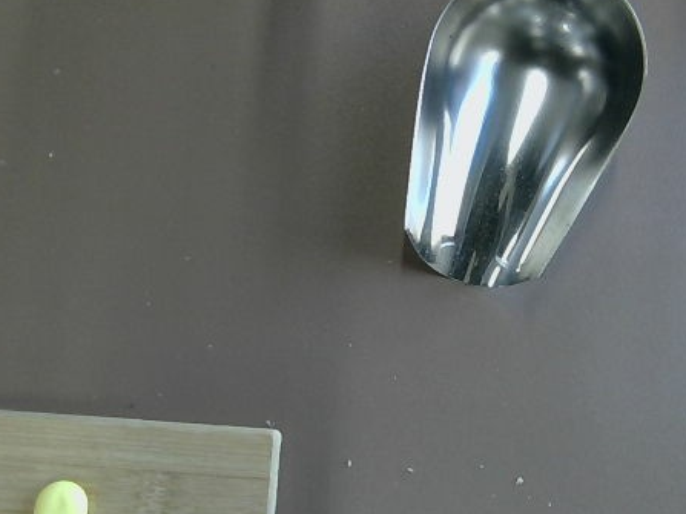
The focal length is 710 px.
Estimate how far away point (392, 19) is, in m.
0.359
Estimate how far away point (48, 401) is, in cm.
33.7
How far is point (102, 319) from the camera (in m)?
0.342
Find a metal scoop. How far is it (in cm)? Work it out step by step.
Pixel: (534, 65)
Edge pixels: (431, 43), (619, 137)
Span in pixels = √((619 - 431)² + (137 - 43)²) = 210 px
Actual span ≈ 9.6 cm
Distance from the camera = focal length · actual span / span in pixels = 710 · 9.6 / 210 = 32.5 cm
